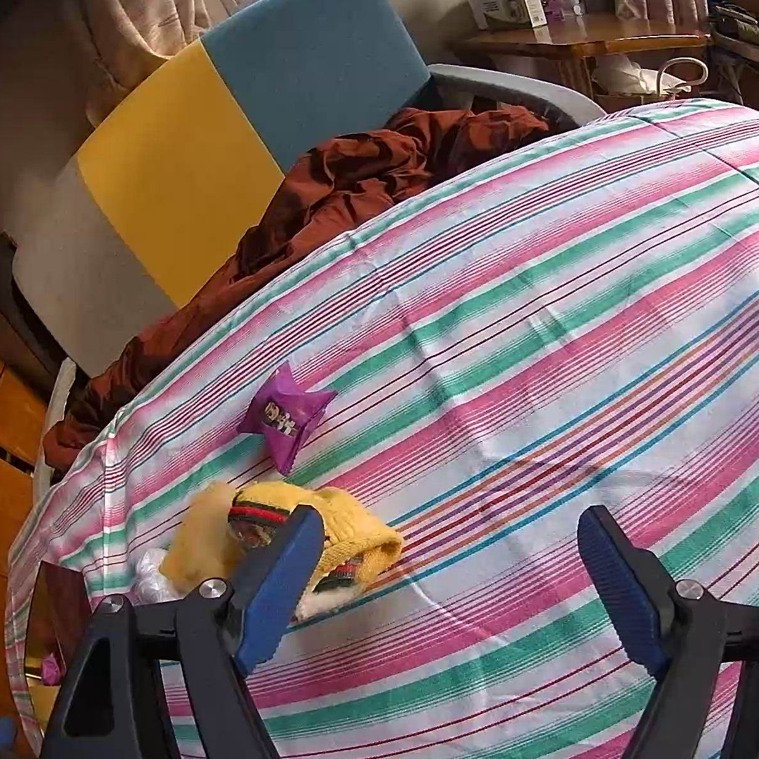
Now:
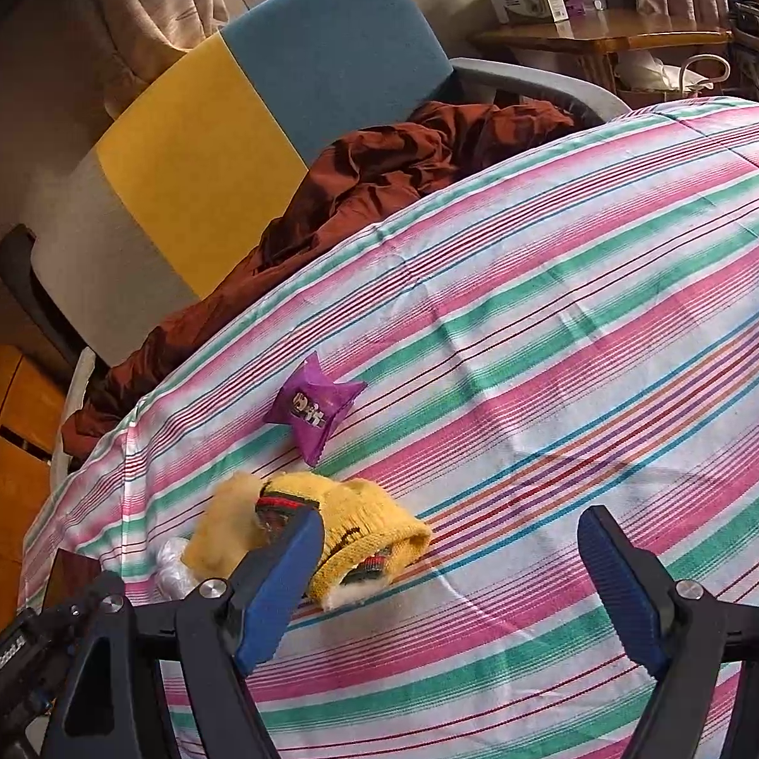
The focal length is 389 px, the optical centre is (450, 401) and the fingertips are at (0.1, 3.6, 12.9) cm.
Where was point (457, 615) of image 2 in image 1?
[430, 622]
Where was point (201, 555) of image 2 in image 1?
[179, 565]
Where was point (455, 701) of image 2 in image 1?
[432, 708]
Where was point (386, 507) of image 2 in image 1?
[357, 516]
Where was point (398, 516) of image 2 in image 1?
[369, 524]
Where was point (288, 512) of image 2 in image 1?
[259, 522]
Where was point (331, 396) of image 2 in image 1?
[302, 405]
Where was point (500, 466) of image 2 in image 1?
[470, 472]
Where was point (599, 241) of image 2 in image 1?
[571, 244]
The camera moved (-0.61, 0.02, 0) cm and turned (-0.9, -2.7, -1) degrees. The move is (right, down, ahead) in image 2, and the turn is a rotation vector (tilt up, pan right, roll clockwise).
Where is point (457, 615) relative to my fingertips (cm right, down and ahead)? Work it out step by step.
Match in image 1: (430, 622)
Lens distortion: too large to triangulate
Estimated depth: about 15.6 cm
Right of the camera: about 0.3 cm
Down from the camera: about 9.6 cm
From the fingertips = (right, down, depth) - fingertips = (0.3, 9.6, 15.6) - (0.1, 3.6, 12.9) = (0.2, 6.0, 2.7) cm
Would the fingertips close on that exact spot? no
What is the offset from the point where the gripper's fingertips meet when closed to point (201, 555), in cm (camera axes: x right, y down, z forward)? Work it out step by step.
Match in image 1: (179, 565)
Lens distortion: too large to triangulate
Estimated depth: about 17.6 cm
Right of the camera: about -14.2 cm
Down from the camera: about 8.8 cm
From the fingertips = (right, down, depth) - fingertips = (-14.2, 8.8, 17.6) - (0.1, 3.6, 12.9) = (-14.3, 5.2, 4.7) cm
Would the fingertips close on that exact spot? no
